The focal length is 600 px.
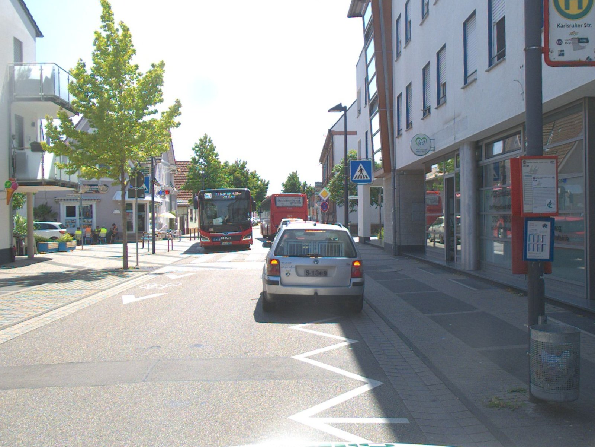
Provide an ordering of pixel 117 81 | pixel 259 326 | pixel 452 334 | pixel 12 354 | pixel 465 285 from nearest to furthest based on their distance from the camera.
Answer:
pixel 12 354, pixel 452 334, pixel 259 326, pixel 465 285, pixel 117 81

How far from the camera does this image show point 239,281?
15276mm

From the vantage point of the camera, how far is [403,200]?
23201mm

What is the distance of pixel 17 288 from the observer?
15133mm

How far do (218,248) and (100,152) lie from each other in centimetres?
1330

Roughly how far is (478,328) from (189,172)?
172 ft

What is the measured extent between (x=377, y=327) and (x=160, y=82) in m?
13.3

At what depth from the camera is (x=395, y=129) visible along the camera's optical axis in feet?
76.4

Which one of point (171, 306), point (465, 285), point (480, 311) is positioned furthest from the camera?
point (465, 285)

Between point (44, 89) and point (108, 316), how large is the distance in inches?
587

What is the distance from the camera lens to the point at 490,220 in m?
14.6

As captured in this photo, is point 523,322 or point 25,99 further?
point 25,99

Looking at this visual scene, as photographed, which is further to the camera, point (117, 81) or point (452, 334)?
point (117, 81)

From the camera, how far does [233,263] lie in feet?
68.9

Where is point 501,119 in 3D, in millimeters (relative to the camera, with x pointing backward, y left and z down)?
(-11733, -4018, -1955)

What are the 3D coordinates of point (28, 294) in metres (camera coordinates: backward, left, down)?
(-13.66, 6.02, 1.52)

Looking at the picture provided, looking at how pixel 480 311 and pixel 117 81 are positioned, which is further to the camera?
pixel 117 81

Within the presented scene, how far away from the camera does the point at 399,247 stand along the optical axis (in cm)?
2324

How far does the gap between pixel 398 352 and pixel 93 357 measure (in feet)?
11.7

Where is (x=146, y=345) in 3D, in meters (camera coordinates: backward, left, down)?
(-7.46, 1.86, 1.43)

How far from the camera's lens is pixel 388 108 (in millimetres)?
23214

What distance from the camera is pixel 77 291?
1413 cm

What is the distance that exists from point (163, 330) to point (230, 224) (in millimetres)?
20836
